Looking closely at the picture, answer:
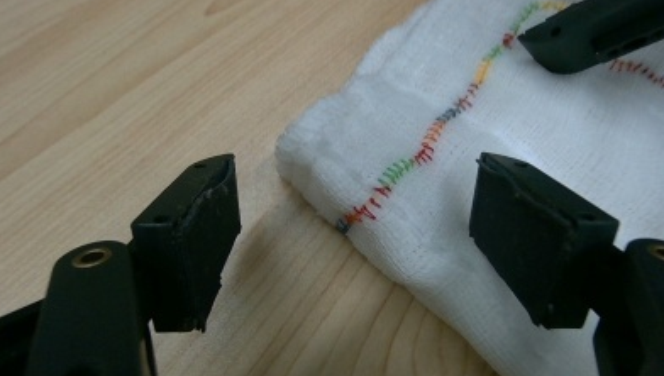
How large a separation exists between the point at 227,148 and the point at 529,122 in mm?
96

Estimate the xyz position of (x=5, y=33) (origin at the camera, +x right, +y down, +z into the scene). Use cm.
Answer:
(-12.7, -6.0, 14.3)

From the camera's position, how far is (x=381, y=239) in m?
0.089

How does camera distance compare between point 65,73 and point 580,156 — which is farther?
point 65,73

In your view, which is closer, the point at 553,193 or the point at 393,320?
the point at 553,193

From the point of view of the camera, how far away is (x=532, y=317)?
7.4cm

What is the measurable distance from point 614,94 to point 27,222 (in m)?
0.192

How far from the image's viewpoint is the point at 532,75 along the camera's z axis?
117 mm

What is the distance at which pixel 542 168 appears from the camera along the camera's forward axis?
4.11 inches

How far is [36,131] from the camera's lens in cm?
12.6

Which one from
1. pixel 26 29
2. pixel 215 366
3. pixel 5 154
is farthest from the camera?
pixel 26 29

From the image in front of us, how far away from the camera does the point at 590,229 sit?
0.064 m

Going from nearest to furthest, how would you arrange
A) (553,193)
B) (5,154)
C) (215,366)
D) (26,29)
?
1. (553,193)
2. (215,366)
3. (5,154)
4. (26,29)

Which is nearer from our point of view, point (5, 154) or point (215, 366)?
point (215, 366)

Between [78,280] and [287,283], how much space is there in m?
0.056

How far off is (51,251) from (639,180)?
173 millimetres

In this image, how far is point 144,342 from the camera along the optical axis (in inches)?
2.14

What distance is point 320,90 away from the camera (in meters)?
0.134

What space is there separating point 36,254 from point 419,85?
12.7cm

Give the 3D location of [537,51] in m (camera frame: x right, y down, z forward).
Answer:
(0.064, -0.042, 0.114)

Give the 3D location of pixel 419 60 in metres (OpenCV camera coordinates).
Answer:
(0.028, -0.042, 0.119)

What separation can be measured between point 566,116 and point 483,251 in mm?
56

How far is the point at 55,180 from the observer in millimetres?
119
